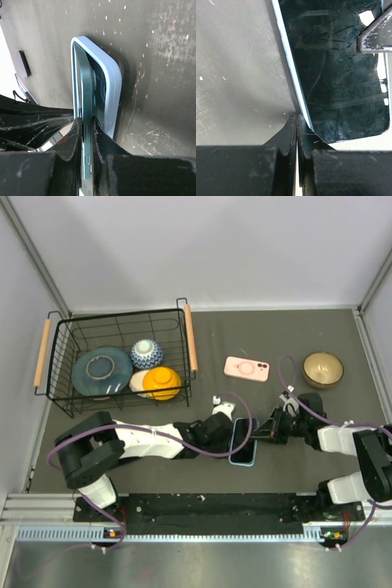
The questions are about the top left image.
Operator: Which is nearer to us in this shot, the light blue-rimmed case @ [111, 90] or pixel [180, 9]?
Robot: Pixel [180, 9].
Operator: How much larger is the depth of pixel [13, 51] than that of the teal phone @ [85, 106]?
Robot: 17.5 inches.
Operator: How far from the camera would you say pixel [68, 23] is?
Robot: 6.6 inches.
